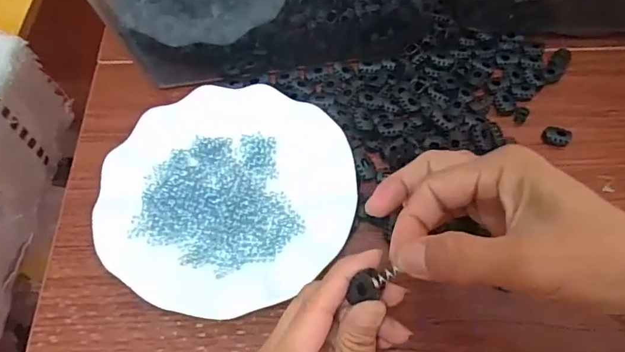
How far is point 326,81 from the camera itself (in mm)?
420

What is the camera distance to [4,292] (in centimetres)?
46.7

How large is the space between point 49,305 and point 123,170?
10.5 centimetres

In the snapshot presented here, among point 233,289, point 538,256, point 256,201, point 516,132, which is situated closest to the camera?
point 538,256

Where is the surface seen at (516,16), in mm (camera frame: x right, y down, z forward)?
(186, -145, 419)

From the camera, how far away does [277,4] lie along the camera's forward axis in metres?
0.420

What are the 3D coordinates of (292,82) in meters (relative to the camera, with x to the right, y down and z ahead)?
(-0.018, -0.083, 0.417)

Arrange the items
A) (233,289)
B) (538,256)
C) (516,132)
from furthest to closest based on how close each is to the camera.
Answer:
1. (516,132)
2. (233,289)
3. (538,256)

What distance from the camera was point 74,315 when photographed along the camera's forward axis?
1.084 ft

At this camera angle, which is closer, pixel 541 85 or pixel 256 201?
pixel 256 201

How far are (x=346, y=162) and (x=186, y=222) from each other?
0.432 feet

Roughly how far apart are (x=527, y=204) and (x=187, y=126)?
0.271 m

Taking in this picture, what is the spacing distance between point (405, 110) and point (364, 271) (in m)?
0.192

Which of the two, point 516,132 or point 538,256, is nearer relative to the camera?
point 538,256

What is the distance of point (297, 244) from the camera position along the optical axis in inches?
13.45

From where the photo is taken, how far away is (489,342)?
1.070 feet

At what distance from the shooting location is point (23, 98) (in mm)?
496

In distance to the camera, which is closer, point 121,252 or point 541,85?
point 121,252

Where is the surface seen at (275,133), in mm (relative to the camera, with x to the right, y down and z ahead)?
(-31, -35, 391)

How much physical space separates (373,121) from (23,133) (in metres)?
0.366

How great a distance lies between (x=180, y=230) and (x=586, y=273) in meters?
0.261

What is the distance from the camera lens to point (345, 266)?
0.802ft

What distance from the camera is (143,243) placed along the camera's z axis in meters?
0.338
